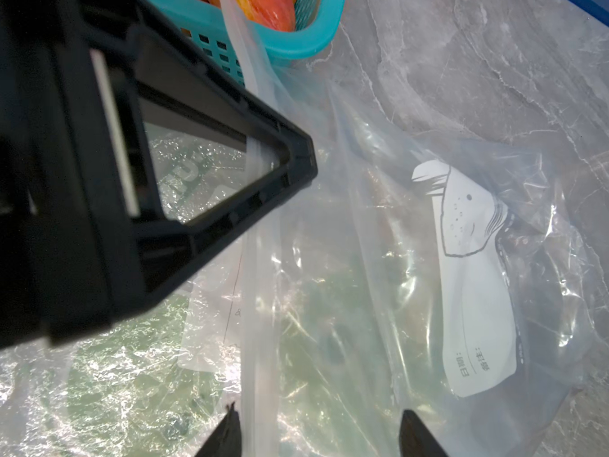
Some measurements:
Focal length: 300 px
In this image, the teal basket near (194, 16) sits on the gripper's left.
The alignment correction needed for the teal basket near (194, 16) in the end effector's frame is 0.067m to the left and 0.120m up.
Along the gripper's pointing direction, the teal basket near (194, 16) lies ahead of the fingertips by 0.126m.
